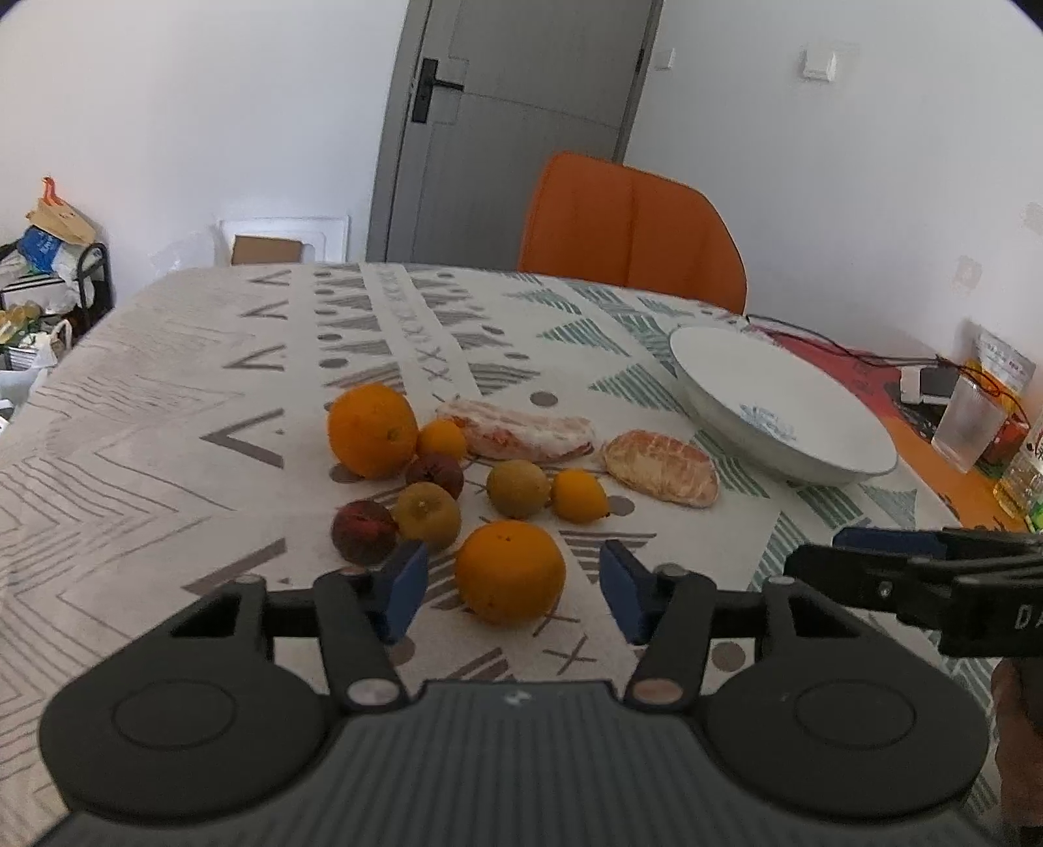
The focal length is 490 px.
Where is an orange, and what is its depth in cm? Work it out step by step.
Position in the image: (508, 563)
Edges: (455, 572), (565, 572)
Size in the image = 565 − 455 = 110 px
Real size ≈ 3.8 cm
Depth = focal length × real size / size in the image = 490 × 3.8 / 110 = 16.9 cm
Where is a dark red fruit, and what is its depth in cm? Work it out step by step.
Position in the image: (440, 468)
Edges: (411, 464), (464, 480)
Size in the image = √((464 − 411)² + (480 − 464)²) = 55 px
Real size ≈ 2.4 cm
Depth = focal length × real size / size in the image = 490 × 2.4 / 55 = 21.4 cm
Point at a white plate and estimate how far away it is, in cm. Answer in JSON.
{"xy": [769, 401], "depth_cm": 37.6}
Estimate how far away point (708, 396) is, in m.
0.284
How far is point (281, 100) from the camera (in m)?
1.130
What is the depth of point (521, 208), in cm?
161.2
